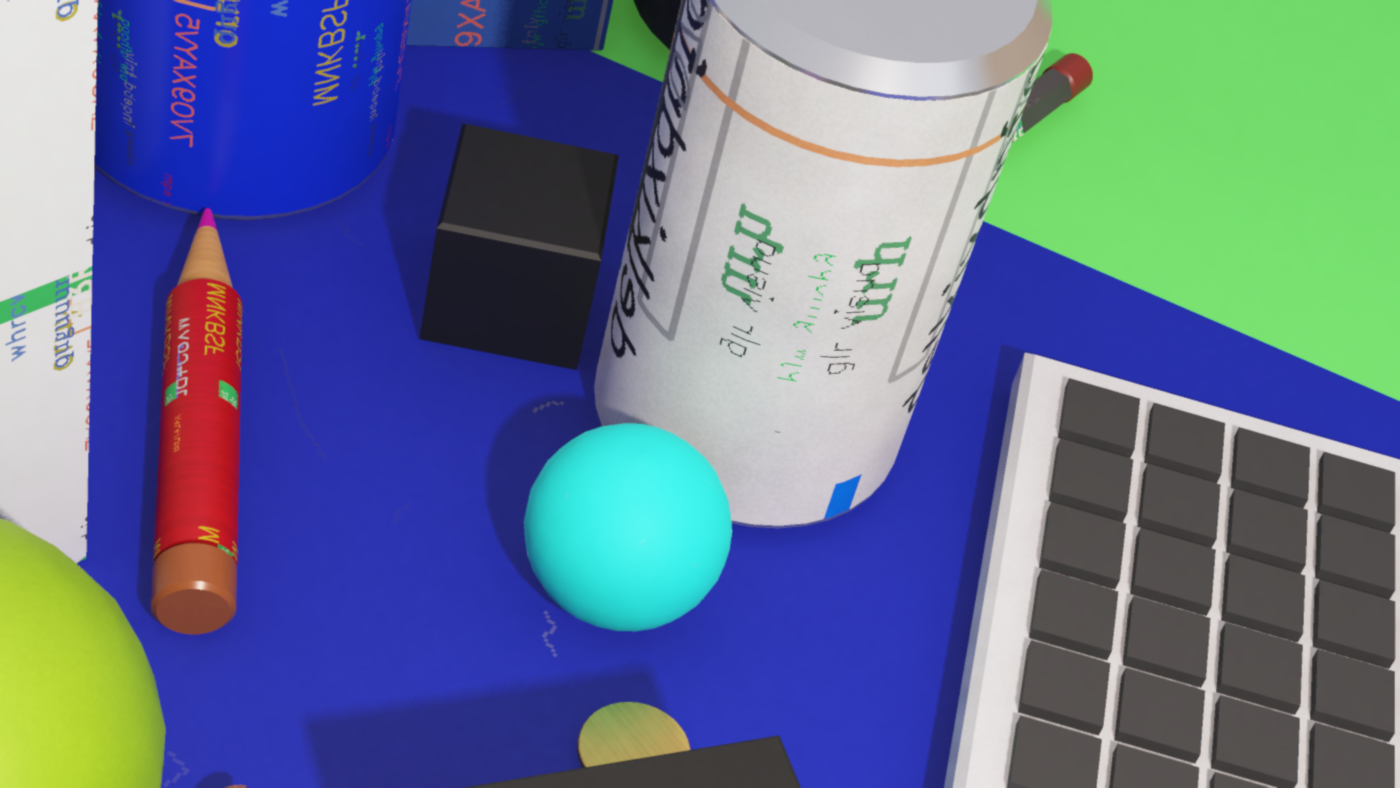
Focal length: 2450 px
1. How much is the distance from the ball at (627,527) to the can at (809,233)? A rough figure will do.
6 centimeters
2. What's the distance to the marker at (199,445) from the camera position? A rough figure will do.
47 centimeters
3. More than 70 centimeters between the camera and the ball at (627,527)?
no
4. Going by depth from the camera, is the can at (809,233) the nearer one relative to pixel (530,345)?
yes
